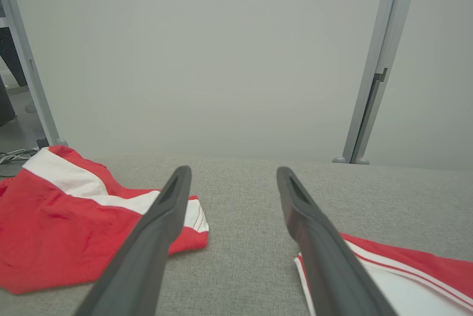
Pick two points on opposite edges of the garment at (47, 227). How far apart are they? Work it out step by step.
Physical size ≈ 15.3 cm
Opposite edges: (4, 287), (95, 163)
Size in the image = √((95 - 4)² + (287 - 163)²) = 154 px
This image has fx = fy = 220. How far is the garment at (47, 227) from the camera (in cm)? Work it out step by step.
Distance = focal length · physical size / size in the image = 220 · 15.3 / 154 = 21.9 cm
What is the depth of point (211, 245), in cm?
22.6
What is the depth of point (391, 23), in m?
0.513
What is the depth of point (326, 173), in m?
0.364
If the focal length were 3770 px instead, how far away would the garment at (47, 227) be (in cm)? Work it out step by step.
Distance = focal length · physical size / size in the image = 3770 · 15.3 / 154 = 374.6 cm
